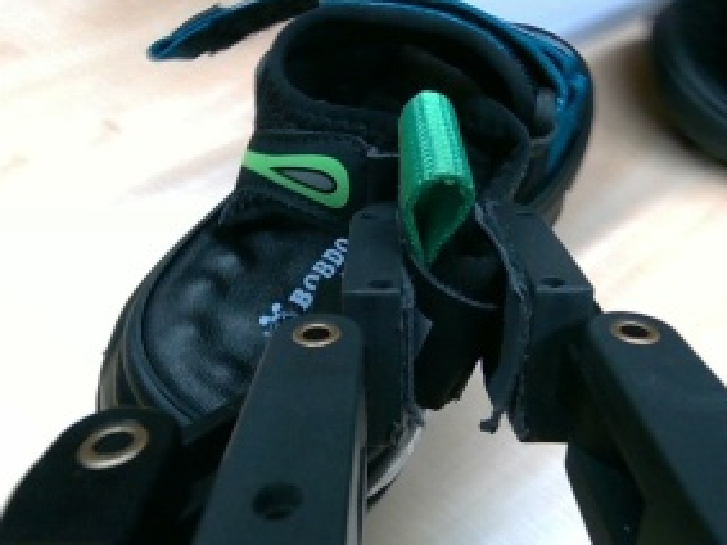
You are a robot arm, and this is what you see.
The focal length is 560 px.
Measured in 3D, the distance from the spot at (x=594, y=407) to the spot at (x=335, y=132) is 3 in.
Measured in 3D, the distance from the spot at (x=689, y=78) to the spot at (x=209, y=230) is 7 in.
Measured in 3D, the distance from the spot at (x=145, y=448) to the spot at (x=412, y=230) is 2 in.
